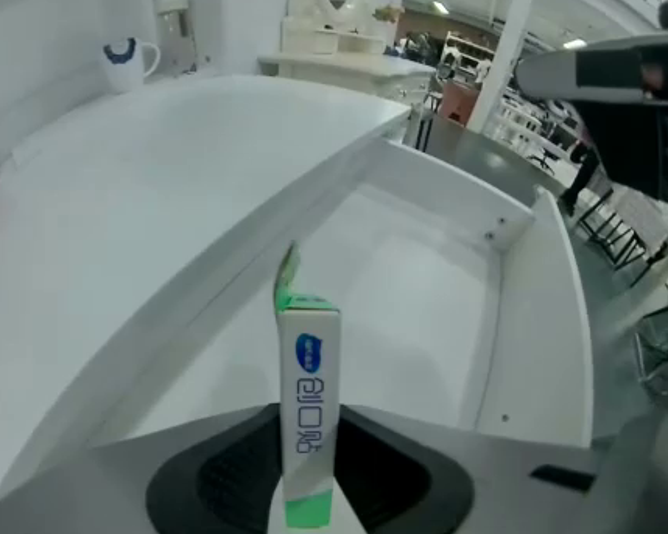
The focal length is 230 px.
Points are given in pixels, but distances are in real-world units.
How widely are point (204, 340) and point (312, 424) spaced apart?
15.7 cm

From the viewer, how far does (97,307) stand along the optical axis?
7.0 cm

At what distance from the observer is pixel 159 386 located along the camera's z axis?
0.156m

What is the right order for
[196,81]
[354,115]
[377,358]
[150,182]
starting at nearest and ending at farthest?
[150,182] < [377,358] < [354,115] < [196,81]

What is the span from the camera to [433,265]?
1.007ft

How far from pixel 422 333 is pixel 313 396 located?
0.187 m

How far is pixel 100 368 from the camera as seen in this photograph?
6.3 centimetres

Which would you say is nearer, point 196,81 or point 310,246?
point 310,246

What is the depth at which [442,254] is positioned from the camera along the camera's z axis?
0.323m

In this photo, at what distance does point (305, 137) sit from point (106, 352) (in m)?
0.199

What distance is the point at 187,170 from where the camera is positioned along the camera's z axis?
0.138 metres

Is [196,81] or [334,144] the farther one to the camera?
[196,81]

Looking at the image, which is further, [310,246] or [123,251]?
[310,246]

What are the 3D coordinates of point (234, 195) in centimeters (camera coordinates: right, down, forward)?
(-5.6, -4.2, 12.4)

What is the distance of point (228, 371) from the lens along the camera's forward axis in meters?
0.181

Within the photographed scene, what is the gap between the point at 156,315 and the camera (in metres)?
0.084

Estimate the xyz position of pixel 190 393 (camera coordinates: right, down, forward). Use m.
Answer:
(-0.121, 0.107, 0.161)

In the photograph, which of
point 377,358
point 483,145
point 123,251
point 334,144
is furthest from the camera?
point 483,145

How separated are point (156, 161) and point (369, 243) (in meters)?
0.252

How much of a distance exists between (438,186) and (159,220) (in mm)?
357

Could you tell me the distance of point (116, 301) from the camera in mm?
74

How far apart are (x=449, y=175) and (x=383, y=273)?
18.4 centimetres

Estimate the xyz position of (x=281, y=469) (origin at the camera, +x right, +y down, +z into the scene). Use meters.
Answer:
(-0.022, 0.093, 0.083)
